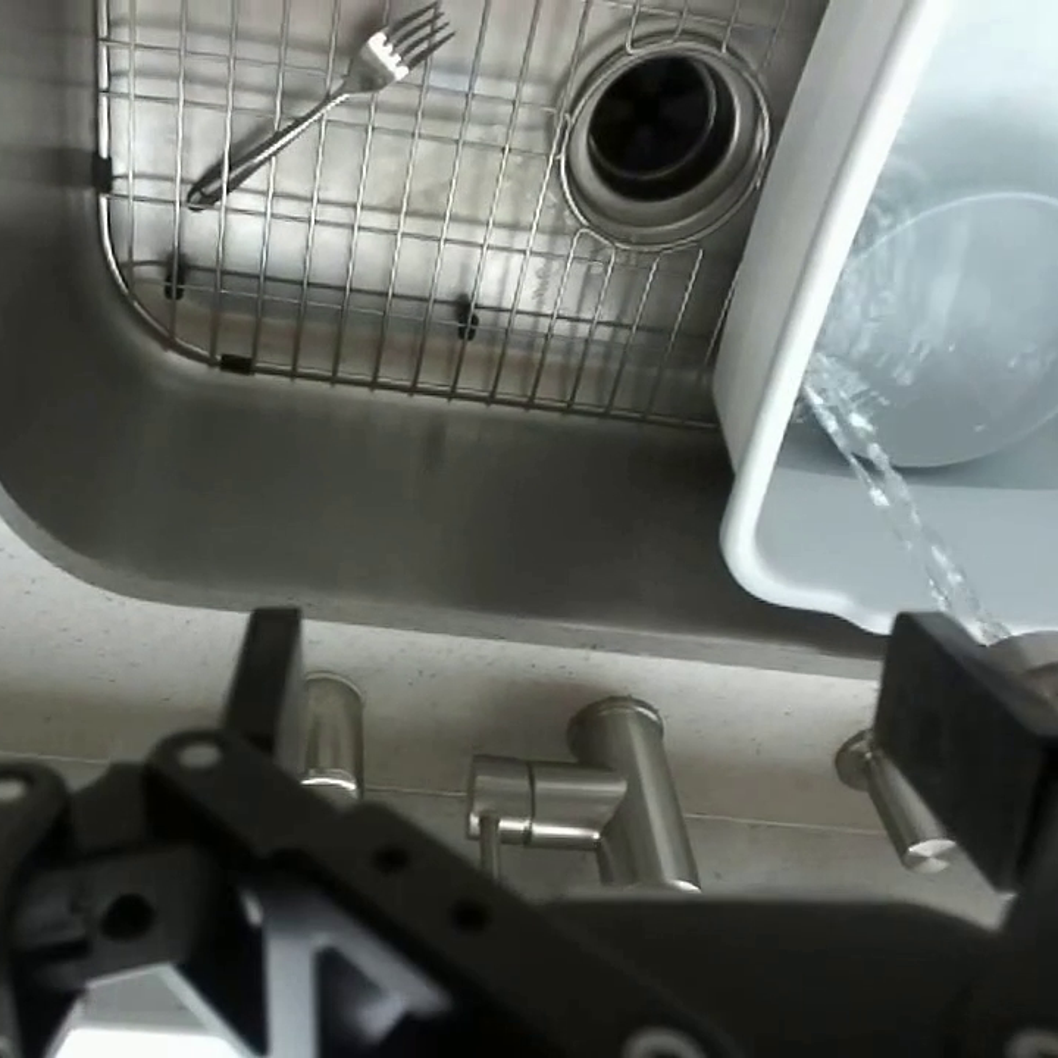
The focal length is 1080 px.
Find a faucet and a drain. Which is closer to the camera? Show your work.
Faucet: pixel (591, 803), depth: about 54.9 cm
Drain: pixel (669, 115), depth: about 64.8 cm
Comparison: 54.9 < 64.8
Closer: faucet
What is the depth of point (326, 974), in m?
0.10
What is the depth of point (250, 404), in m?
0.71
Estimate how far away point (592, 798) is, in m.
0.55
